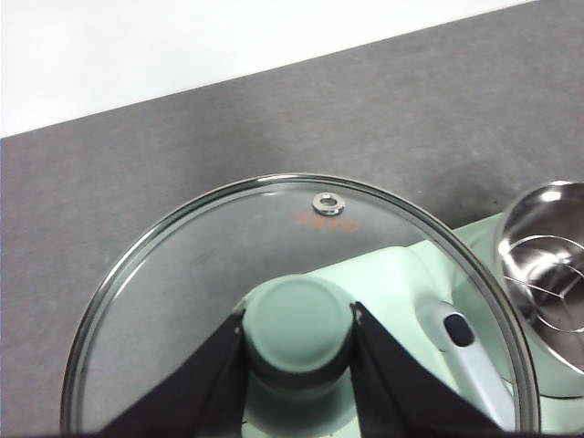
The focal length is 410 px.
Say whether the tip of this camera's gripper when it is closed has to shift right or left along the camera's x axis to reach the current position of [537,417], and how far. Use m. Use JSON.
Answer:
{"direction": "right", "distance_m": 0.077}

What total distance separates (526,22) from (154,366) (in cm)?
70.4

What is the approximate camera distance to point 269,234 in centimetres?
17.5

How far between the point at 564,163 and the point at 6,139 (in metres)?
0.681

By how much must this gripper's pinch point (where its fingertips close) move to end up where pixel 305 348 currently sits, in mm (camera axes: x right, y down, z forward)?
(1, 1, -23)

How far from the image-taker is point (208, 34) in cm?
48.6

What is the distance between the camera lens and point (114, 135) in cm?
51.2

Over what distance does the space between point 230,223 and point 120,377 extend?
0.069m

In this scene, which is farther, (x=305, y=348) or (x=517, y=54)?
(x=517, y=54)

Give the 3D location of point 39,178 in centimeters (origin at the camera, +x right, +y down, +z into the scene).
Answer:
(-30.0, -4.7, 48.2)

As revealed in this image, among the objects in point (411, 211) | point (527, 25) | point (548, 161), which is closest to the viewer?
point (411, 211)

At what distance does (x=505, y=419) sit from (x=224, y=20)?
468 mm

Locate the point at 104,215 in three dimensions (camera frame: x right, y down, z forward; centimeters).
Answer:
(-21.6, -0.4, 46.3)

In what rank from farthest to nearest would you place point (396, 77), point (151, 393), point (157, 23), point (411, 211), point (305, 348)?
point (396, 77)
point (157, 23)
point (411, 211)
point (305, 348)
point (151, 393)

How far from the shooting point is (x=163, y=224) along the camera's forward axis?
0.166 m

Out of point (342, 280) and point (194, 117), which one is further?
point (194, 117)

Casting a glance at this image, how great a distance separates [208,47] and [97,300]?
426 mm

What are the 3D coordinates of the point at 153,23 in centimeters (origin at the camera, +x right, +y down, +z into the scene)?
(-15.6, -21.1, 44.8)

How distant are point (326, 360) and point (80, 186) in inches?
18.28

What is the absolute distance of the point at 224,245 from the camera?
17.2 cm

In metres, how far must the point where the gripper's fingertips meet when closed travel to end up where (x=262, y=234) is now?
0.059

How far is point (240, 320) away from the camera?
0.109 m

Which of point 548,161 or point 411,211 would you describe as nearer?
point 411,211

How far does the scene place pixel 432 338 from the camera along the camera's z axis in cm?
32.1

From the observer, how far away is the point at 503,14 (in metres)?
0.627

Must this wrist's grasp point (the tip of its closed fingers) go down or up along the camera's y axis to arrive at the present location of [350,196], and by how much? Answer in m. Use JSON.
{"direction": "up", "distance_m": 0.040}

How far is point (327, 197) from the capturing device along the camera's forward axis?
0.179m
